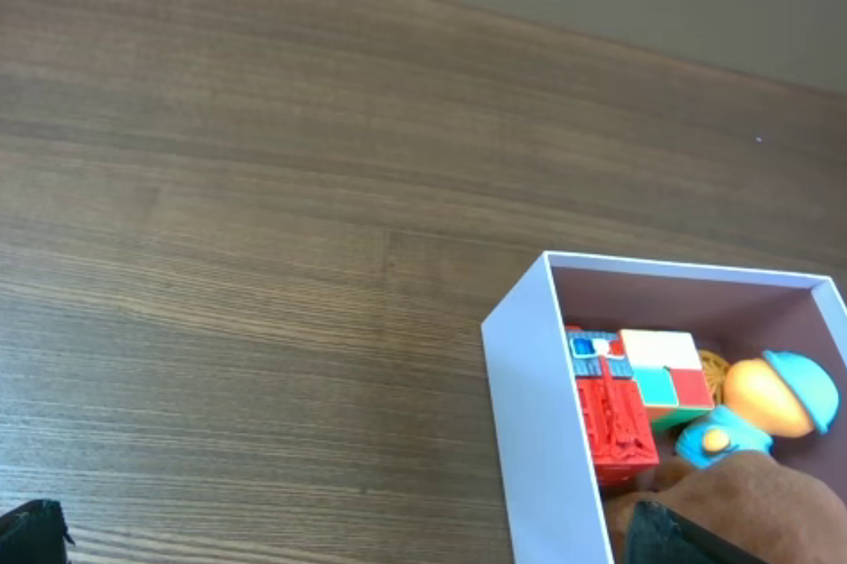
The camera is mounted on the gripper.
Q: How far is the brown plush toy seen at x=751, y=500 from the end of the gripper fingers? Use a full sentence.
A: Right now, the brown plush toy seen at x=751, y=500 is 259 mm from the gripper tips.
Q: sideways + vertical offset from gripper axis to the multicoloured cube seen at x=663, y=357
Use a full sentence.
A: To center the multicoloured cube seen at x=663, y=357 on the tool axis, the gripper moves 188 mm to the right and 97 mm down.
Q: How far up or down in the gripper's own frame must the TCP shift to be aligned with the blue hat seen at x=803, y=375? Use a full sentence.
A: The up/down offset of the blue hat seen at x=803, y=375 from the tool axis, in the gripper's own frame, is 96 mm down.
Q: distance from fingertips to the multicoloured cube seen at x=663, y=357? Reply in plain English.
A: Straight-line range from the fingertips to the multicoloured cube seen at x=663, y=357: 313 mm.
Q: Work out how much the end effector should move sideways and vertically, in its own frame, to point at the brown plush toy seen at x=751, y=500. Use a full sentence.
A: The sideways and vertical offset from the gripper's axis to the brown plush toy seen at x=751, y=500 is 188 mm to the right and 119 mm down.
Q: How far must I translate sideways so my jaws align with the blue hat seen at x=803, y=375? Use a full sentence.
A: The side-to-side move that centers the gripper on the blue hat seen at x=803, y=375 is 256 mm to the right.
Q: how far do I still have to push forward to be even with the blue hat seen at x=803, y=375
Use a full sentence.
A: Ignoring sideways offset, the blue hat seen at x=803, y=375 is ahead of the fingertips along the gripper's axis by 208 mm.
